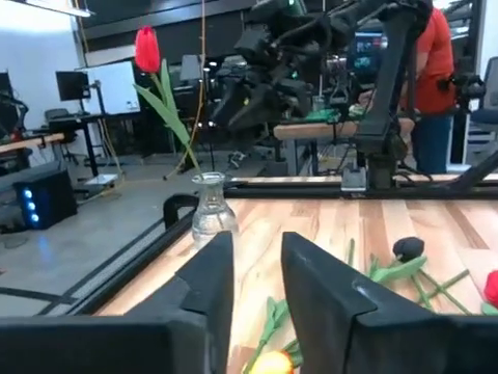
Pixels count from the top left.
fingertip offset to the flower seen at column 147, row 55:
Left by 104 mm, then up by 70 mm, then forward by 329 mm.
lateral move to align with the broad green leaf seen at column 402, row 271:
Right by 205 mm.
the broad green leaf seen at column 402, row 271 offset from fingertips along pointing direction:
256 mm.
Up or down in image to aim the gripper at the broad green leaf seen at column 402, row 271:
Down.
